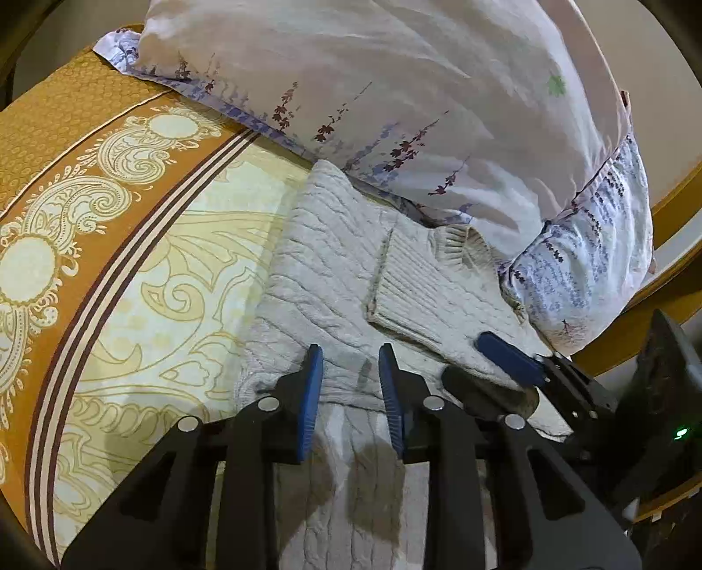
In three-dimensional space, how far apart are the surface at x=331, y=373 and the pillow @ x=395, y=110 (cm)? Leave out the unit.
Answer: 18.2
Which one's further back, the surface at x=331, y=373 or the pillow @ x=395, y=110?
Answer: pillow @ x=395, y=110
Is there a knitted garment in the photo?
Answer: Yes, there is a pale cable-knit garment.
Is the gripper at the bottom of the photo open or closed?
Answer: It is open.
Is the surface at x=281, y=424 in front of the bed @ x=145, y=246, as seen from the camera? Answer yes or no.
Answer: yes
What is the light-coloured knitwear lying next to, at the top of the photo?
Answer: A pillow with a floral print
